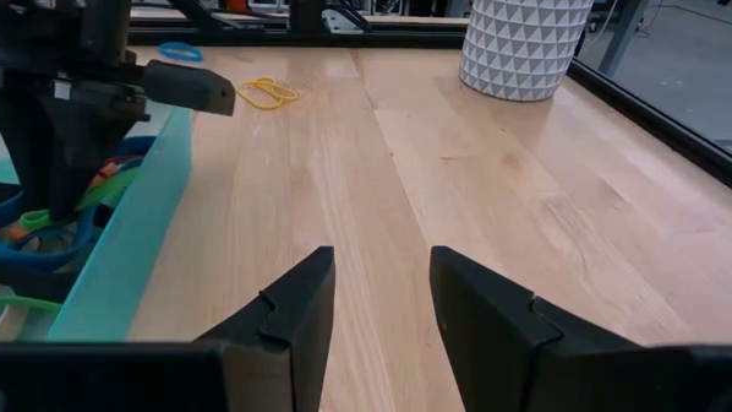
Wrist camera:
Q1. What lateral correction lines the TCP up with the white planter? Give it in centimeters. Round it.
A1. 19 centimetres to the right.

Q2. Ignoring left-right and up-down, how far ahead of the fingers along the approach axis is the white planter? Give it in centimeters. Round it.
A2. 37 centimetres.

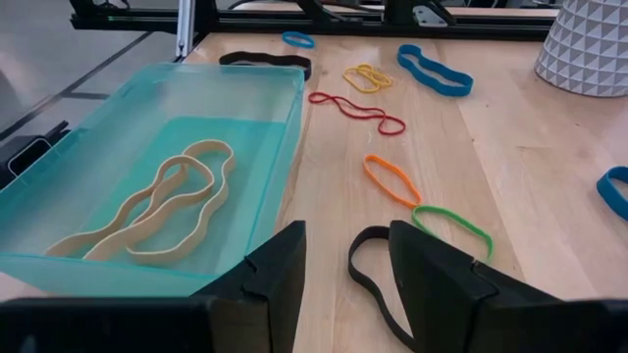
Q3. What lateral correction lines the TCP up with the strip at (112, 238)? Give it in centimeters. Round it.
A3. 17 centimetres to the left.

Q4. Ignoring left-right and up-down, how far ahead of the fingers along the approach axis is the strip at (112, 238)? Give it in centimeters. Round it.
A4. 12 centimetres.

